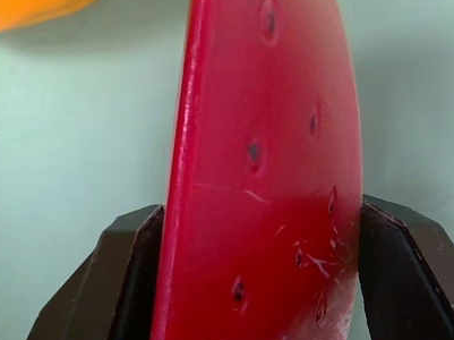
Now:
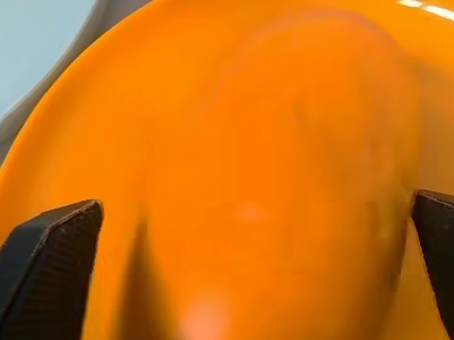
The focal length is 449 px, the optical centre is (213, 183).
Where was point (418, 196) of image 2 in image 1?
on the gripper
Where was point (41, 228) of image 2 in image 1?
on the gripper
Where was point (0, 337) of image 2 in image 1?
on the gripper
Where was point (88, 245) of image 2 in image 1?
on the gripper
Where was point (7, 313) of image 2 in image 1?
on the gripper
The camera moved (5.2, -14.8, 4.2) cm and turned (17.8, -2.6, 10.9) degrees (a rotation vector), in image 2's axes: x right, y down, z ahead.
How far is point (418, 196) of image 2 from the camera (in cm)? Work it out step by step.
Same point in image 1: it moves with the camera, so can't triangulate
Depth by eye ≈ 9.0 cm
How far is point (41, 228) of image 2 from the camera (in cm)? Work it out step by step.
Same point in image 1: it moves with the camera, so can't triangulate
Depth by eye ≈ 7.7 cm
